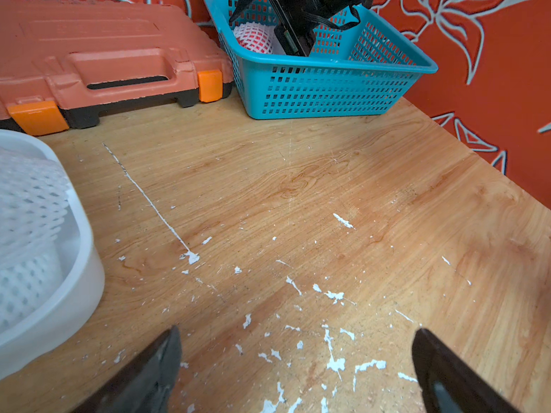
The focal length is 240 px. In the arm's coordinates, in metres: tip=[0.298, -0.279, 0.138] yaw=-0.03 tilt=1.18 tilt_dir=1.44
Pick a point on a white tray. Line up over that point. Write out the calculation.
White tray: at (42, 331)
Where the gripper would land: (262, 378)
Error right in the picture ≈ -0.132 m
Error up in the picture ≈ 0.014 m
Picture right, in the arm's axes = (cos(yaw), sin(yaw)) = (cos(-0.03), sin(-0.03)) = (1.000, -0.030)
Picture up, in the arm's axes = (-sin(yaw), cos(yaw)) = (0.030, 1.000)
Move = error right × picture right + error up × picture up = -0.132 × (1.000, -0.030) + 0.014 × (0.030, 1.000) = (-0.132, 0.018) m
Goal = tip + move = (0.298, -0.279) + (-0.132, 0.018) = (0.166, -0.261) m
Length of the move = √((-0.132)² + 0.018²) = 0.133 m
Lined up already (within 0.02 m)? 0.133 ≥ 0.02, so no
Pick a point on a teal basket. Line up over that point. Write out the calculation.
Teal basket: at (305, 84)
Where the gripper would land: (262, 378)
Error right in the picture ≈ 0.022 m
Error up in the picture ≈ 0.309 m
Picture right, in the arm's axes = (cos(yaw), sin(yaw)) = (cos(-0.03), sin(-0.03)) = (1.000, -0.030)
Picture up, in the arm's axes = (-sin(yaw), cos(yaw)) = (0.030, 1.000)
Move = error right × picture right + error up × picture up = 0.022 × (1.000, -0.030) + 0.309 × (0.030, 1.000) = (0.031, 0.308) m
Goal = tip + move = (0.298, -0.279) + (0.031, 0.308) = (0.329, 0.029) m
Length of the move = √(0.031² + 0.308²) = 0.310 m
Lined up already (within 0.02 m)? 0.310 ≥ 0.02, so no
